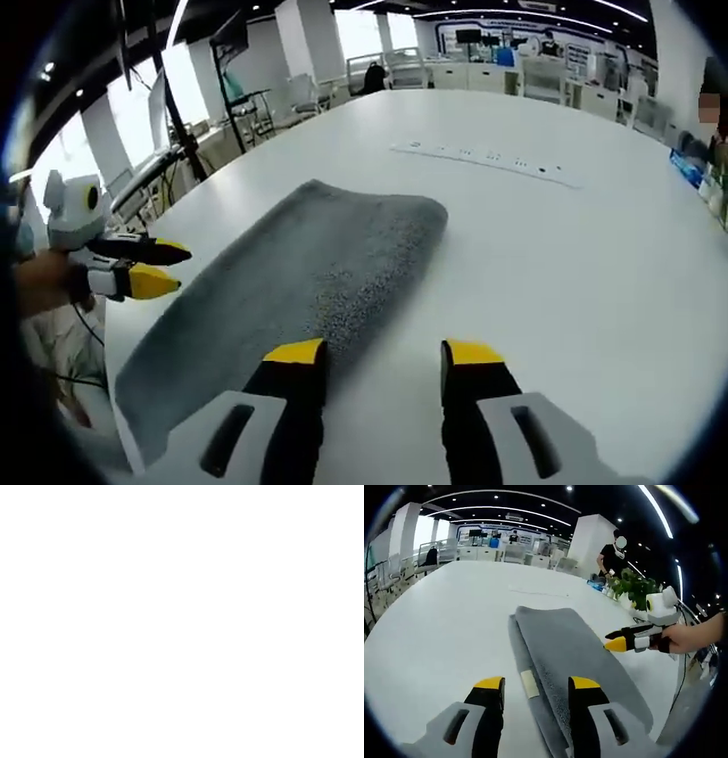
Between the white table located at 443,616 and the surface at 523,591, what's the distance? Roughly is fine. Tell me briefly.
Just about 28 cm.
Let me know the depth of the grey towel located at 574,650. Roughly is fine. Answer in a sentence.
That's 22 cm.
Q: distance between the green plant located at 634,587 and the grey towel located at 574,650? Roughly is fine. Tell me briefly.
Roughly 69 cm in a straight line.
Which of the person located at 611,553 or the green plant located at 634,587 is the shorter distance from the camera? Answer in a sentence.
The green plant is in front.
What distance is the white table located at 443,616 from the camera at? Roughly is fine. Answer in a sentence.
It's roughly 20 cm from the lens.
